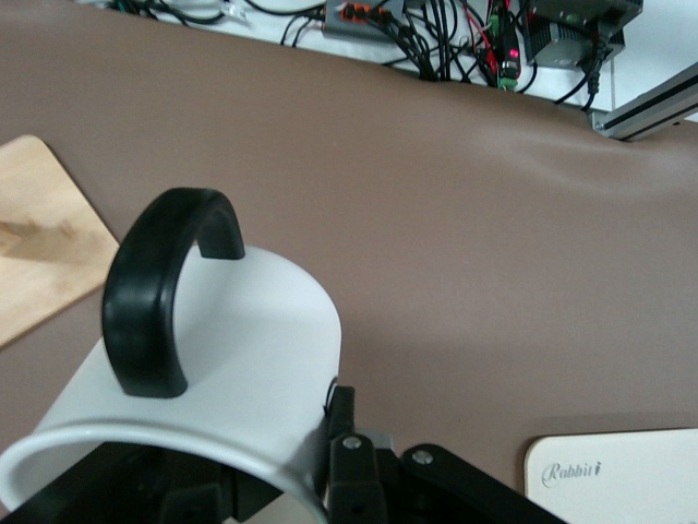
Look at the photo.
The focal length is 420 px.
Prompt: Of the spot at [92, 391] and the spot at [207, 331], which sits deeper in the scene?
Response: spot at [207, 331]

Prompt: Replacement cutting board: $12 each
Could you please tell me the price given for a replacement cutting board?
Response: $12 each

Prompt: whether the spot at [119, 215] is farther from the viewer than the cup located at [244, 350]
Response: Yes.

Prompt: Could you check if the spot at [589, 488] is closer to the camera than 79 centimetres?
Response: Yes.

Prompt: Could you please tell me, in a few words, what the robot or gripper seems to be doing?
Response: Gripping a white mug-like object

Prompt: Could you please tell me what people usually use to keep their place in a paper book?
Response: A bookmark

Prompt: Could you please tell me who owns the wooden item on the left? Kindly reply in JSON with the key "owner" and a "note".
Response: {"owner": null, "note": "I can't tell who owns it from a photo."}

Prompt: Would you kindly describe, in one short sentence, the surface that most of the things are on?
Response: They are on a plain, brownish surface, with wires and electronics along its far edge.

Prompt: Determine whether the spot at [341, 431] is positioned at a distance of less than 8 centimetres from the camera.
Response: No.

